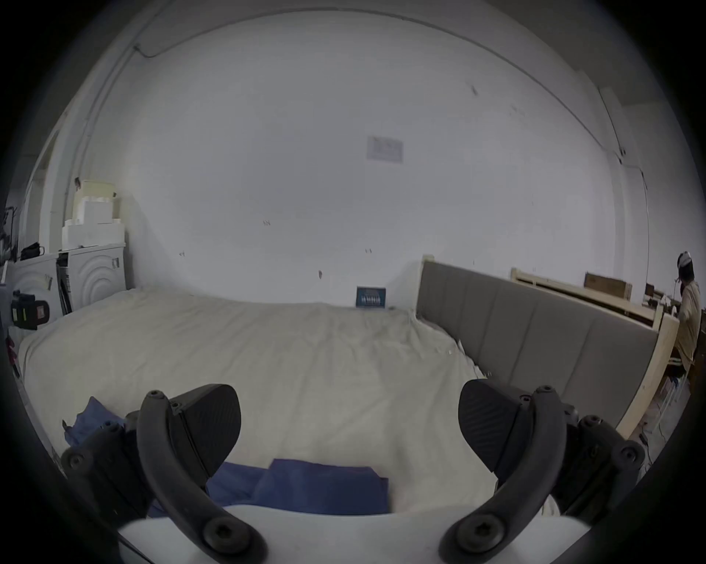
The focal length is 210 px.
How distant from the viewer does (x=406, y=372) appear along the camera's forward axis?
0.565m

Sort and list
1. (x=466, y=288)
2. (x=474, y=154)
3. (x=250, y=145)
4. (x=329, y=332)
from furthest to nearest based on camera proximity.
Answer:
(x=474, y=154) → (x=250, y=145) → (x=329, y=332) → (x=466, y=288)

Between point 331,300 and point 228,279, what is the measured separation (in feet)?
2.192

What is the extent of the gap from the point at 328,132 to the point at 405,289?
3.565 feet

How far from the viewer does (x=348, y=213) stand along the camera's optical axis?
1.159m

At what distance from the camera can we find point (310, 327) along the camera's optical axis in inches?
34.04

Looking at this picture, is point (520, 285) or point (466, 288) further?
point (466, 288)

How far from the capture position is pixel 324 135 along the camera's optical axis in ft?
3.452

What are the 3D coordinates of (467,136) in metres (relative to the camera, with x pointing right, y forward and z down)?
(0.810, 1.101, -1.040)

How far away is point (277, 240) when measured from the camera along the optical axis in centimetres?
115.5

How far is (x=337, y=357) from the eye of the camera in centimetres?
64.2

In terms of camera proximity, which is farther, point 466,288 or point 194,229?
point 194,229

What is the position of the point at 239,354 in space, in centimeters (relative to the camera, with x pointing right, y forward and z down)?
(-36.2, 57.9, 22.9)

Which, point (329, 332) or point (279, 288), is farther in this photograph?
point (279, 288)

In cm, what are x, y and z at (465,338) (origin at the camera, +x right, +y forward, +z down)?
(39.7, 65.3, 19.8)

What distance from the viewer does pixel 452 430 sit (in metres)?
0.346

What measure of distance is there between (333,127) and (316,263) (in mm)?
850

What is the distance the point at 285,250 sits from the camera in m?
1.169

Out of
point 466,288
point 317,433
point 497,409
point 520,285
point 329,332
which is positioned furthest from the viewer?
point 329,332

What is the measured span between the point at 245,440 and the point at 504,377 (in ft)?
2.071

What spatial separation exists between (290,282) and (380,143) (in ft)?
3.326

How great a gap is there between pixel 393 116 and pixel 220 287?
1567 millimetres

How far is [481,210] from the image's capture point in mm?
1216
